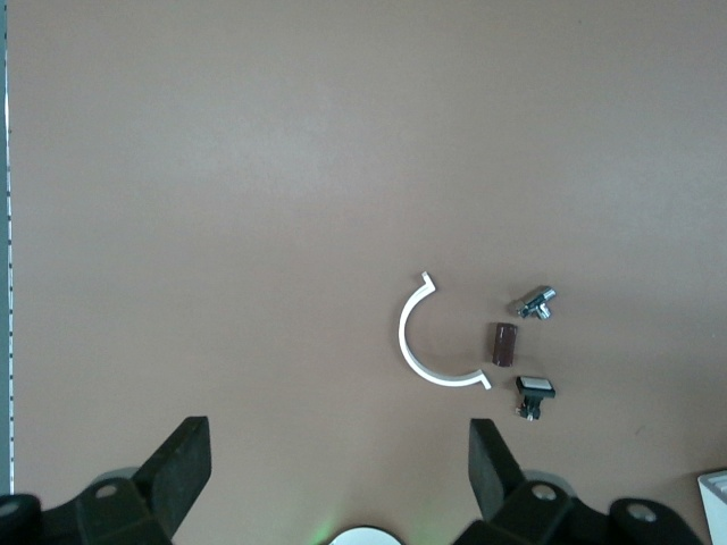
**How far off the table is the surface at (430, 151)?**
It's 0.000 m up.

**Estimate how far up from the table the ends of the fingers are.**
I'd estimate 0.514 m.

